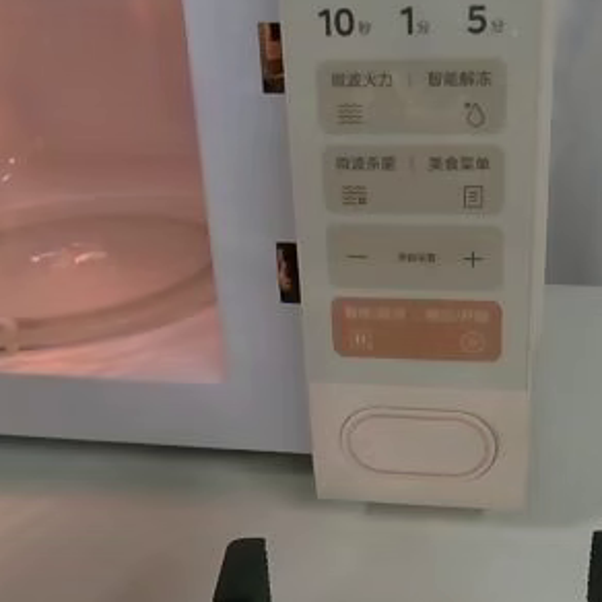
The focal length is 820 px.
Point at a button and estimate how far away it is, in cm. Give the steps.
Position in the image: (388, 440)
Opposite edges: (343, 439), (495, 445)
Apparent span = sqrt((495 - 343)^2 + (445 - 439)^2) = 152 px
True span: about 5.6 cm
Distance from the camera = focal length * true span / apparent span = 820 * 5.6 / 152 = 30.2 cm
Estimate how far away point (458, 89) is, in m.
0.25
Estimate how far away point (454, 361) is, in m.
0.28
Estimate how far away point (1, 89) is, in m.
0.57
